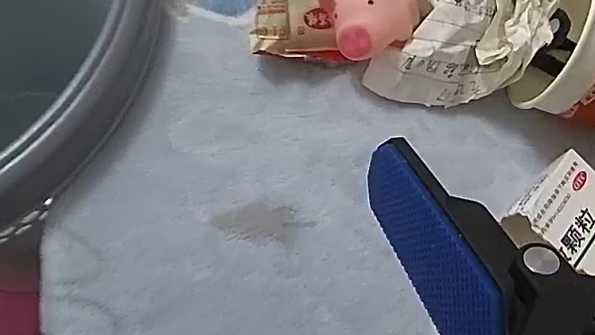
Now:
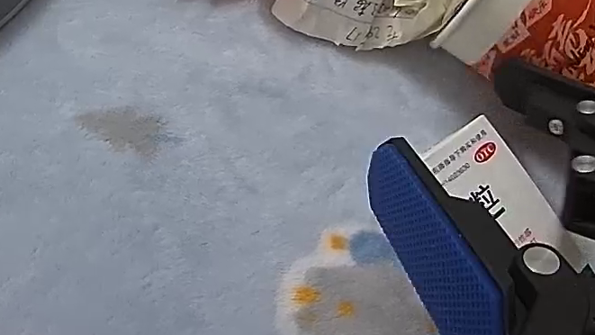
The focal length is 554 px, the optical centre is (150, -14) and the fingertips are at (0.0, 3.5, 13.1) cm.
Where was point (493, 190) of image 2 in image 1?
[592, 212]
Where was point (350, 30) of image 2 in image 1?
[441, 91]
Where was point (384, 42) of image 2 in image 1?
[469, 97]
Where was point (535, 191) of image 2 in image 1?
out of view
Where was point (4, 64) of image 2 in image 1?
[122, 176]
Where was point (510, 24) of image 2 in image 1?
[593, 82]
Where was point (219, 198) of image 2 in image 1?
[363, 268]
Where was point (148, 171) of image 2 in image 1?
[294, 257]
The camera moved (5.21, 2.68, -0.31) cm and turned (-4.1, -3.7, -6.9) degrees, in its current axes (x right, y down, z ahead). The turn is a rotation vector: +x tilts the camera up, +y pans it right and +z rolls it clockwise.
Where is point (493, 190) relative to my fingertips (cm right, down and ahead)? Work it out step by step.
Same point in image 1: (592, 212)
Lens distortion: too large to triangulate
Depth ≈ 14.0 cm
Right of the camera ≈ 10.7 cm
Down from the camera ≈ 6.4 cm
From the fingertips = (right, down, depth) − fingertips = (10.7, 6.4, 14.0) − (0.0, 3.5, 13.1) = (10.7, 2.9, 0.9) cm
Between the fingers? no
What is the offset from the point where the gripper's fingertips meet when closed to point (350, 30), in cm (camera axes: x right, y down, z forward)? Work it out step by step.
Same point in image 1: (441, 91)
Lens distortion: too large to triangulate
Depth ≈ 20.2 cm
Right of the camera ≈ 7.7 cm
Down from the camera ≈ 1.7 cm
From the fingertips = (right, down, depth) − fingertips = (7.7, 1.7, 20.2) − (0.0, 3.5, 13.1) = (7.7, -1.8, 7.1) cm
Between the fingers? no
